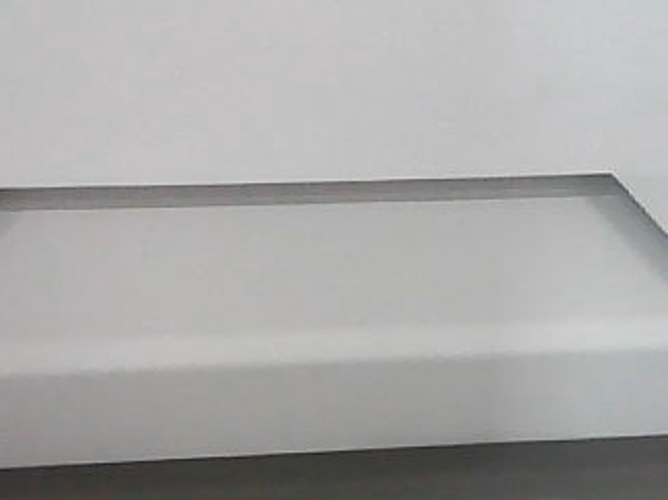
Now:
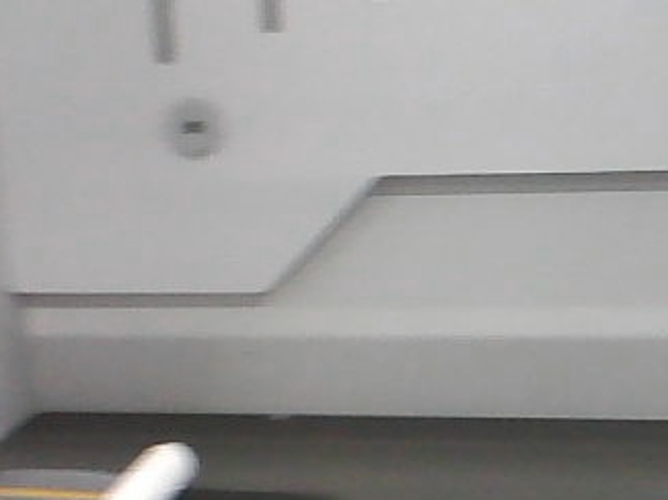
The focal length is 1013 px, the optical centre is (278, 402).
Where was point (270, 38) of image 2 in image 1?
out of view
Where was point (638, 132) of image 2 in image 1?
[280, 141]
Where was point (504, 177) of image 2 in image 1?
[142, 191]
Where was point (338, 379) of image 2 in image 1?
out of view
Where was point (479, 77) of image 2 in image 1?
[100, 75]
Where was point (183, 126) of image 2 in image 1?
out of view
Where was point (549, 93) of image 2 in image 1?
[181, 95]
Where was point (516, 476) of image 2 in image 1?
out of view
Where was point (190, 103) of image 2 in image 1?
out of view
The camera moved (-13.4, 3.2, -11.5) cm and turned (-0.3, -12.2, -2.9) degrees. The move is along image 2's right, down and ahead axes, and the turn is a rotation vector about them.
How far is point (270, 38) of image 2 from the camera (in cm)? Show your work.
Same point in image 1: out of view, so can't triangulate
Estimated depth ~ 92.0 cm
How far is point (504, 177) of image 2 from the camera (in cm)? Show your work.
Same point in image 1: (142, 191)
Lens distortion: small
Corrected for the turn = (142, 191) rotated by (0.3, 12.2, 2.9) degrees = (370, 185)
Shift in x = 370 - 504 = -134 px
Pixels from centre = 370 - 278 = 92 px
Depth = (focal length * move right - pixels from centre * move ahead) / shift = (1013 * (-13.4) - 92 * (-11.5)) / (-134) = (-13574.2 - (-1058)) / (-134) = -12516.2 / (-134) = 93.4 cm
